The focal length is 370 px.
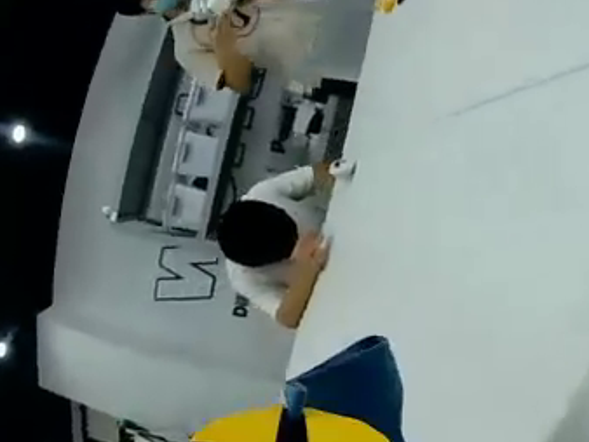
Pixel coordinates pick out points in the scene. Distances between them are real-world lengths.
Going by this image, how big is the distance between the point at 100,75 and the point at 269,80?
146.2 centimetres

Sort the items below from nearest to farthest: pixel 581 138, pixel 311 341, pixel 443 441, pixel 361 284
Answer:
pixel 581 138, pixel 443 441, pixel 361 284, pixel 311 341

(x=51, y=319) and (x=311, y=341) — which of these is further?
(x=51, y=319)

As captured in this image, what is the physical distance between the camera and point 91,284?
8.861 ft

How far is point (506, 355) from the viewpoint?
222 mm

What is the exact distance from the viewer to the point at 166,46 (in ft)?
7.106

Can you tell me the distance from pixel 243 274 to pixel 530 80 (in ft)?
3.510

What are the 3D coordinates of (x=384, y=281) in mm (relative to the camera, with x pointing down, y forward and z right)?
(86, 514, 130)

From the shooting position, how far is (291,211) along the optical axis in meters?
1.227

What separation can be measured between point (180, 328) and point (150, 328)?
10.04 inches

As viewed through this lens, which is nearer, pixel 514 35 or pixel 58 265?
pixel 514 35

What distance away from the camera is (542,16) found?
0.753 ft

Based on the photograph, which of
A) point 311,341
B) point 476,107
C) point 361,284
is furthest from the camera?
point 311,341

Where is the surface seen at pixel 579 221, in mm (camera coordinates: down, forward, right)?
(-2, 182, 180)

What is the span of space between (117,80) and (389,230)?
2.912 m

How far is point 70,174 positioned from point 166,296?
4.389 feet

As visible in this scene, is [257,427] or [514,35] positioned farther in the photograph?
[514,35]

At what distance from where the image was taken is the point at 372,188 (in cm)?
68.8

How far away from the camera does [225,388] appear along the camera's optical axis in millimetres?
2717

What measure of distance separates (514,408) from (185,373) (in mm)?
2917

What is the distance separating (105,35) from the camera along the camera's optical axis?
2701mm

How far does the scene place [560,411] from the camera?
0.499 ft

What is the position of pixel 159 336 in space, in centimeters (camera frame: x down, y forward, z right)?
(93.8, 274.5, -109.4)
